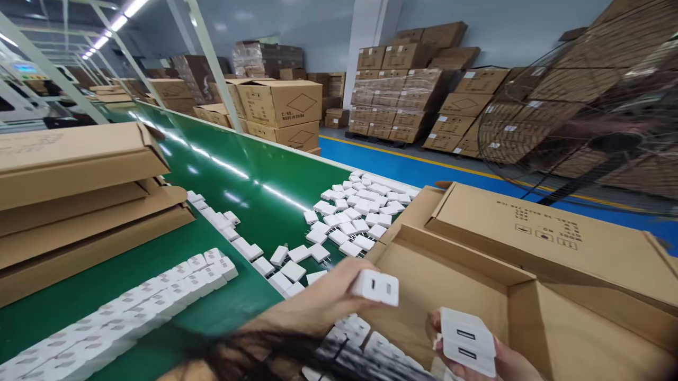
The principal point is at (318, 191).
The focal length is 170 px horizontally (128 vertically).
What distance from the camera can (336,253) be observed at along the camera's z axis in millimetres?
437

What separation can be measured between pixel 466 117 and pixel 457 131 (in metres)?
0.20

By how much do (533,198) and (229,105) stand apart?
5.579ft

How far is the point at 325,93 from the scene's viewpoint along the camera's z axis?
3.77m

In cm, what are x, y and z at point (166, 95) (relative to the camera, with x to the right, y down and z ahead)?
(-200.7, -168.2, 222.9)

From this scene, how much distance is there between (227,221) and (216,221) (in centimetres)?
4.6

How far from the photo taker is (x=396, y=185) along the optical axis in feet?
2.13

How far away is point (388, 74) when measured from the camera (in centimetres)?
199.2

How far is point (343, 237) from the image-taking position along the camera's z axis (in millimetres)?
451

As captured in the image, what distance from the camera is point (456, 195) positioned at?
51.4cm

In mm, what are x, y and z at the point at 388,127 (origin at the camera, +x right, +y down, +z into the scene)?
(996, -1204, 2377)

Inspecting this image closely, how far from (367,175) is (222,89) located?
1120mm

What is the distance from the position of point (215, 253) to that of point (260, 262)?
0.11 meters

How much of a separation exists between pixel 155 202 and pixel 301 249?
0.36 m

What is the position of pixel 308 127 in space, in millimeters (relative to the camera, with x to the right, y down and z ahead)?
(-64, -597, 1191)

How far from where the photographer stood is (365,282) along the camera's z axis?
7.64 inches

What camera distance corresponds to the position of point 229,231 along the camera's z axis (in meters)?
0.48

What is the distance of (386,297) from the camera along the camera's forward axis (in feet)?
0.62
